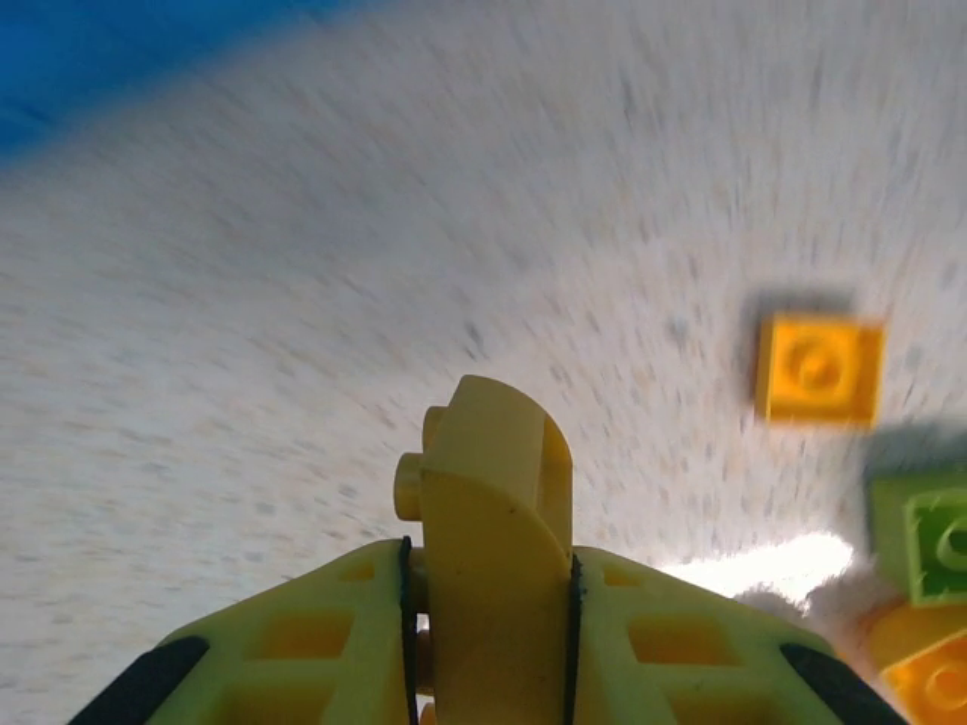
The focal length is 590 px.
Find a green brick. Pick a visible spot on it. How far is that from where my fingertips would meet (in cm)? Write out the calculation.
Where the fingertips would meet: at (491, 577), depth ~ 9.3 cm
Green brick: at (917, 506), depth ~ 16.6 cm
Forward = object depth - fingertip depth = 16.6 - 9.3 = 7.3 cm
Right of the fingertips ~ 12.3 cm
Down from the fingertips ~ 0.7 cm
Distance = sqrt(forward**2 + right**2 + down**2) = sqrt(7.3**2 + 12.3**2 + 0.7**2) = 14.3 cm
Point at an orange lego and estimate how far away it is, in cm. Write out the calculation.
Location: (818, 376)
Edge pixels: (757, 367), (879, 374)
Size in pixels = sqrt((879 - 757)**2 + (374 - 367)**2) = 122 px
Actual size ~ 3.4 cm
Distance from the camera = focal length * actual size / size in pixels = 590 * 3.4 / 122 = 16.4 cm
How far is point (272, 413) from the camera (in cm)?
19.9
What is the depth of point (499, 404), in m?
0.093
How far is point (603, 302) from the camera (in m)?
0.186
